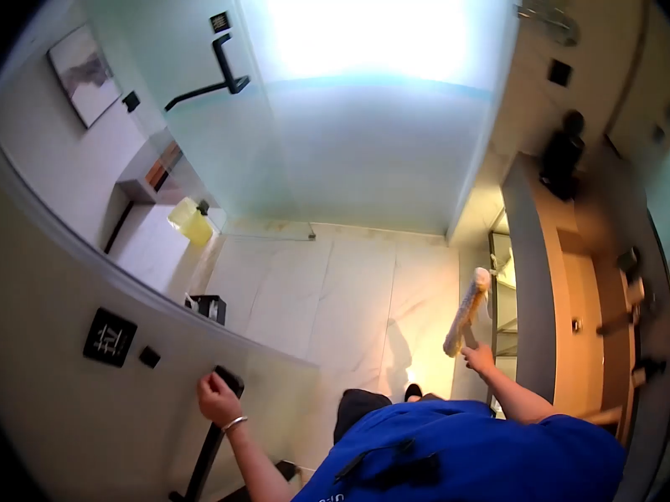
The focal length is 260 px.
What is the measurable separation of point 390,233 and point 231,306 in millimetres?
1078

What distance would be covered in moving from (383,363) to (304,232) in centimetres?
93.0

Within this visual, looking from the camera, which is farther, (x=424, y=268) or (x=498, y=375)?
(x=424, y=268)

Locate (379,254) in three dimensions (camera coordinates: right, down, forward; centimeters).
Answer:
(26.4, 2.2, 153.0)

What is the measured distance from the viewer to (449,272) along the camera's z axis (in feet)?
4.56

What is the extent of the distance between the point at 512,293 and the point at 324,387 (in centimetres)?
104.0

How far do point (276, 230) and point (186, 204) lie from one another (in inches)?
25.74

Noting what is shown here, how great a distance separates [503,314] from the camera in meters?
0.94

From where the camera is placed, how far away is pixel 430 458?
0.17m

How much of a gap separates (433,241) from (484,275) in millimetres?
1015

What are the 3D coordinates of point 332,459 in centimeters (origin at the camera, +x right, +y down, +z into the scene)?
(-0.9, 26.5, 24.8)

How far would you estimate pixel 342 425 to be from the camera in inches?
21.28

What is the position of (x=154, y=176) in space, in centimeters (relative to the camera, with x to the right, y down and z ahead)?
(-182.7, -74.0, 204.8)

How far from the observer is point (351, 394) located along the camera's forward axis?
73.7 cm

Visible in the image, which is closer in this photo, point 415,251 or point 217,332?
point 217,332

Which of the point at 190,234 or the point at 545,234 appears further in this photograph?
the point at 190,234

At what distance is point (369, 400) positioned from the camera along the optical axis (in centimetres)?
65.7

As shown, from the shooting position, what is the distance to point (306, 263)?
1.57 metres

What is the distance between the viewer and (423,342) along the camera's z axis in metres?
1.22

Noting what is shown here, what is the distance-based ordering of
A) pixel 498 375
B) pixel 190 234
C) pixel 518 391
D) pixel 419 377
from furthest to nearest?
pixel 190 234 → pixel 419 377 → pixel 498 375 → pixel 518 391

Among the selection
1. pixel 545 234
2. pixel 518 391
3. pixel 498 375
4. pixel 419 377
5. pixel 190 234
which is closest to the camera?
pixel 518 391

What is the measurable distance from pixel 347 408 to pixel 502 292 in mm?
859

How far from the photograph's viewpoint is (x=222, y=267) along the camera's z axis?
1597 mm
